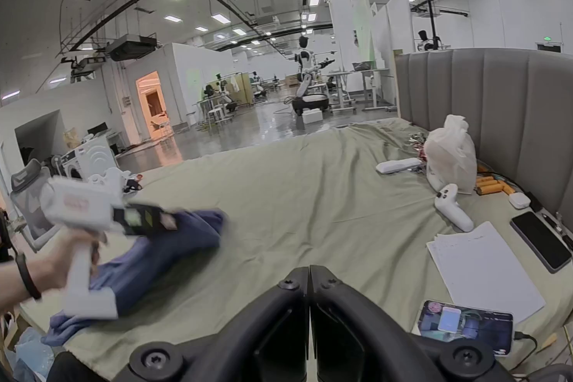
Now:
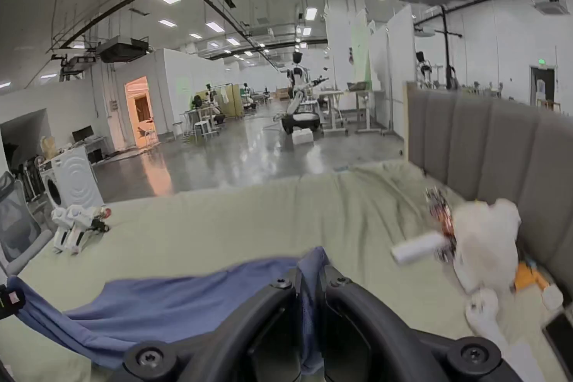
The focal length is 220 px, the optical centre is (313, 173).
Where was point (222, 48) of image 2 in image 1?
[228, 39]
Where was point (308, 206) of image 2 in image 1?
[314, 150]
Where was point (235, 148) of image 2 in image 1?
[247, 132]
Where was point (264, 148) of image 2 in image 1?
[276, 129]
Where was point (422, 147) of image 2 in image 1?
[409, 104]
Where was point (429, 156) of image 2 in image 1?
[415, 110]
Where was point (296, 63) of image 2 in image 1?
[303, 47]
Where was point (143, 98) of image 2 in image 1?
[154, 93]
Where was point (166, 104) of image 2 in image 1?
[178, 96]
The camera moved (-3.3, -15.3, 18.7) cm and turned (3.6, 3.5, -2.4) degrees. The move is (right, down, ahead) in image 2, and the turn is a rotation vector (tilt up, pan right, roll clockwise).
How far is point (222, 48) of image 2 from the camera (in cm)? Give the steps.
In image 1: (228, 39)
Lens distortion: too large to triangulate
Depth by eye: about 637.2 cm
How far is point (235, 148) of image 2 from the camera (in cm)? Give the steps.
In image 1: (247, 132)
Lens distortion: small
With the camera's turn undone = (247, 132) rotated by (-3.6, -3.5, 2.4) degrees = (234, 142)
Shift in y = 142 - 148 = -6 px, too small to triangulate
Depth by eye: about 377.1 cm
